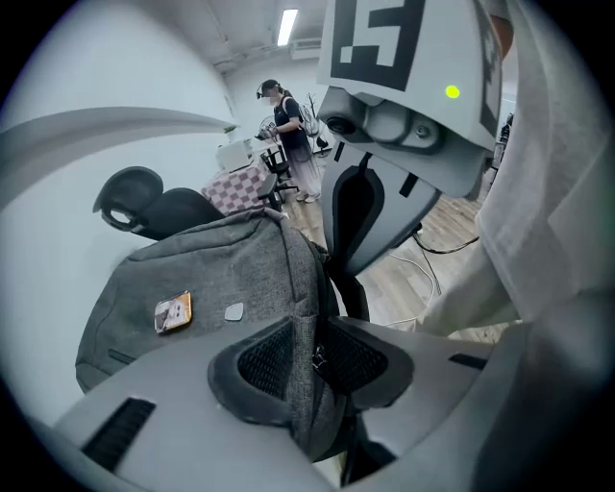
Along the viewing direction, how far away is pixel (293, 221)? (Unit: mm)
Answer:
Maybe 1663 mm.
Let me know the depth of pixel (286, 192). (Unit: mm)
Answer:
Its depth is about 2343 mm.
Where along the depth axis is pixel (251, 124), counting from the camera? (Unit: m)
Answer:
3.155 m.
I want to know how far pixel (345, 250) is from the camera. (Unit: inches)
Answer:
Roughly 4.9 in.
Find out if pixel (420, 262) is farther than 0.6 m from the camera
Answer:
Yes.
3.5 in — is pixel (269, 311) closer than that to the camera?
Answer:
No.
